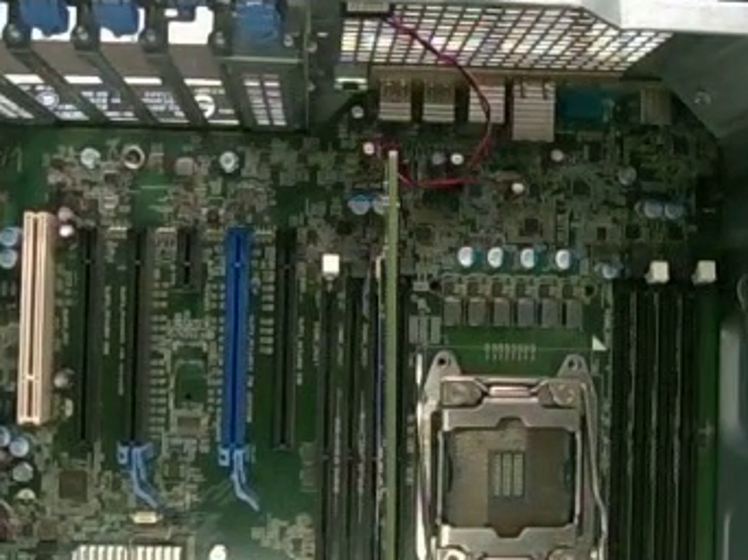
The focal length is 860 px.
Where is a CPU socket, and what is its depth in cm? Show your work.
Pixel: (510, 502)
Endpoints: (421, 471), (595, 471)
Size in pixels = 595 - 421 = 174 px
Real size ≈ 7.6 cm
Depth = focal length × real size / size in pixels = 860 × 7.6 / 174 = 37.6 cm
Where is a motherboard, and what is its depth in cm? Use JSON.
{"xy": [283, 366], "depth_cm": 36.1}
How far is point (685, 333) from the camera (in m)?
0.371
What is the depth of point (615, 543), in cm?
36.8
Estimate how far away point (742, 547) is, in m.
0.353
